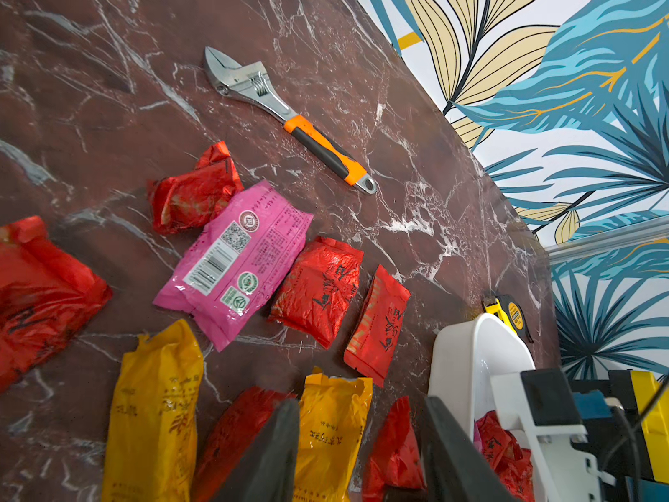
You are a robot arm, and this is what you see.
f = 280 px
(1) What's the depth of the yellow tea bag at (149, 466) in this frame?
[A] 12.0 cm
[B] 6.0 cm
Solution: A
(2) Tell me how far into the scene the pink sachet at (230, 272) sits, measured from the camera.
[A] 18.8 cm
[B] 39.0 cm
Solution: A
(3) if the hand moves 9.1 cm straight ahead, does it still fall short of the red sachet at (322, 281)
[A] No
[B] Yes
Solution: B
(4) My hand camera: how far up or down to the yellow tea bag at (149, 466) from my aim?
[A] 4.4 cm down
[B] 4.4 cm up
Solution: A
(5) How far would the fingers have to move in a straight line to touch the red tea bag at (372, 344)?
[A] 31.0 cm
[B] 18.3 cm
Solution: B
(6) What lateral offset separates the red sachet at (322, 281) from the gripper's fingertips?
[A] 2.9 cm to the left
[B] 2.9 cm to the right
Solution: A
(7) Which way to the pink sachet at (230, 272) from the tool tip, left or right?
[A] right
[B] left
Solution: B
(8) I need to center on the yellow tea bag at (149, 466). Shift left or right?
[A] right
[B] left
Solution: B
